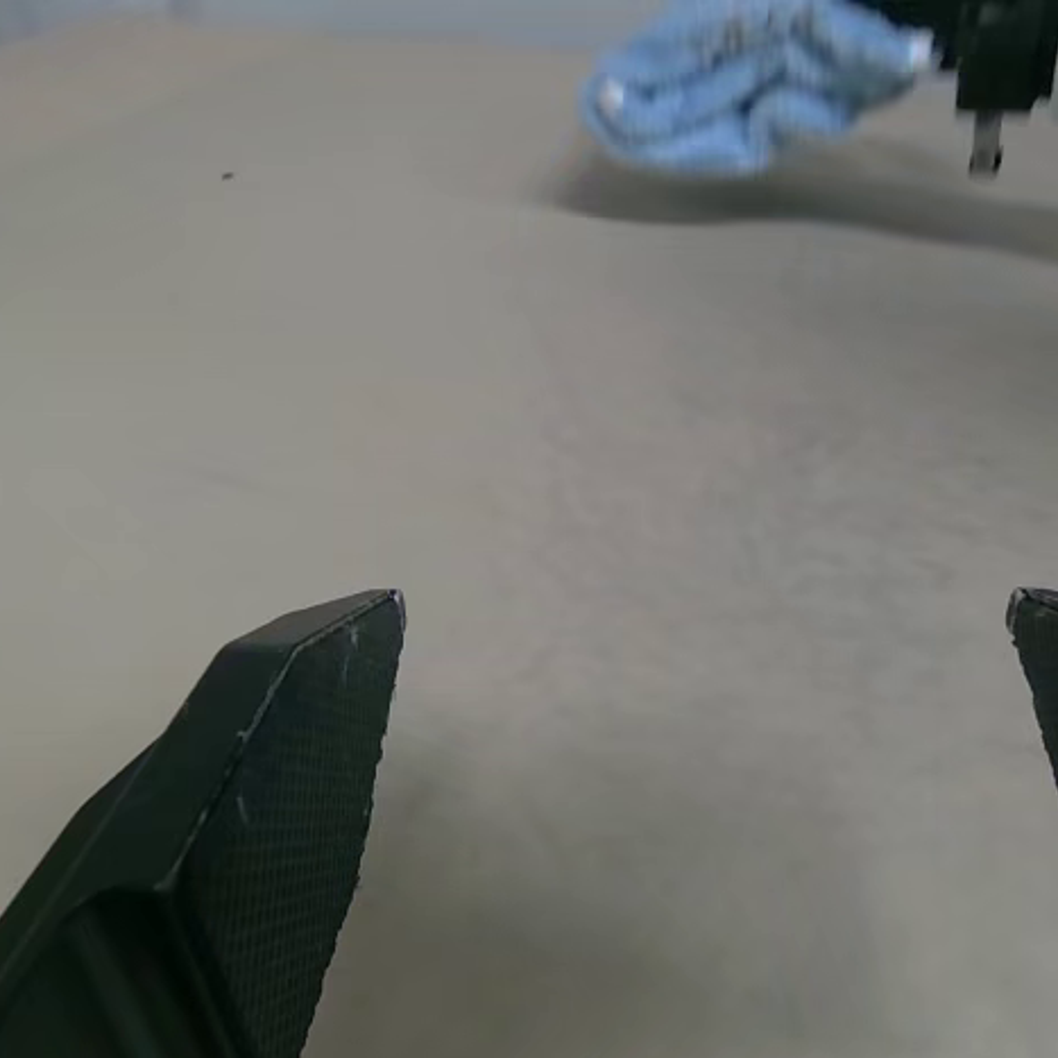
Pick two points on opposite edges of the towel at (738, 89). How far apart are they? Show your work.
Actual span ≈ 13.8 cm
Opposite edges: (585, 89), (909, 89)
Span in pixels = 909 − 585 = 324 px
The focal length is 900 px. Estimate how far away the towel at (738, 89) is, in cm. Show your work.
Depth = focal length × actual span / span in pixels = 900 × 13.8 / 324 = 38.3 cm
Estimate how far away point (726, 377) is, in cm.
31.0
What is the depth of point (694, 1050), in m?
0.14
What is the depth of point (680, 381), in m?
0.31
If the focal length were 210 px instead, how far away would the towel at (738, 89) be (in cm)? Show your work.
Depth = focal length × actual span / span in pixels = 210 × 13.8 / 324 = 8.9 cm
